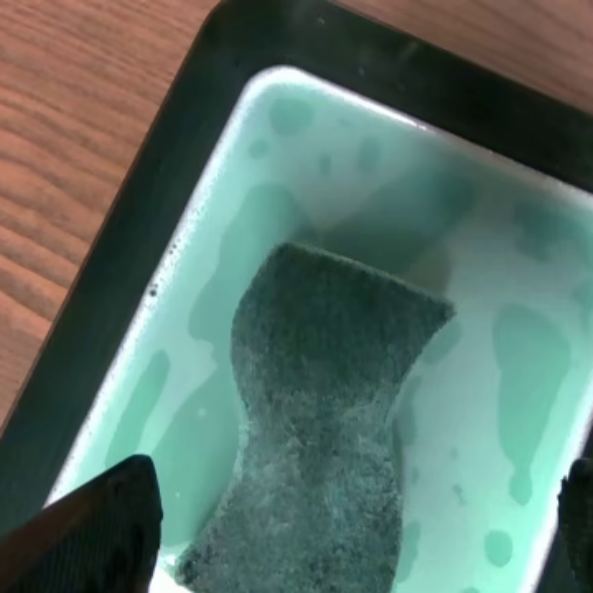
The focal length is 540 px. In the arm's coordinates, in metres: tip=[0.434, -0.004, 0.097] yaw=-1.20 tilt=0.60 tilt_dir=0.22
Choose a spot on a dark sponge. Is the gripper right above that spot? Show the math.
Dark sponge: pixel (317, 410)
Spot straight below the gripper: (335, 439)
Offset right in the image ≈ -0.005 m
Offset up in the image ≈ 0.008 m
Image right, in the arm's axes = (cos(yaw), sin(yaw)) = (cos(-1.20), sin(-1.20)) = (0.362, -0.932)
Image up, in the arm's axes = (-sin(yaw), cos(yaw)) = (0.932, 0.362)
Move = offset right × image right + offset up × image up = -0.005 × (0.362, -0.932) + 0.008 × (0.932, 0.362) = (0.006, 0.008) m
New position = tip + move = (0.434, -0.004) + (0.006, 0.008) = (0.440, 0.004) m
Length of the move = √(0.006² + 0.008²) = 0.010 m
Lined up (within 0.02 m)? 0.010 < 0.02, so yes
